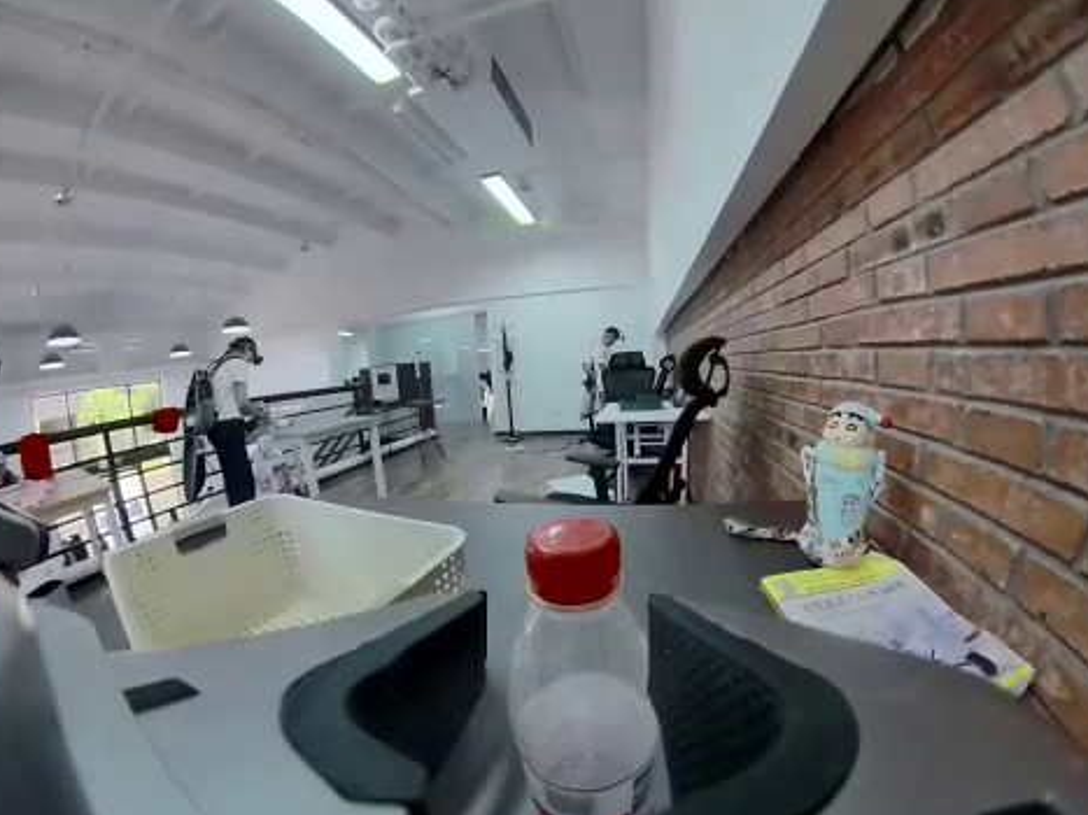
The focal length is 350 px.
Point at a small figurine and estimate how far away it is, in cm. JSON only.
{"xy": [844, 469], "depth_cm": 37.6}
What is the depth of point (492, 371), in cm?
522.4
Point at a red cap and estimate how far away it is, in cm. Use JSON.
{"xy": [574, 560], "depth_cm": 10.1}
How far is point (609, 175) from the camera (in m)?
3.407
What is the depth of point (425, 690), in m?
0.061
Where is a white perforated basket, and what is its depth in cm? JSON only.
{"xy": [269, 564], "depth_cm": 38.9}
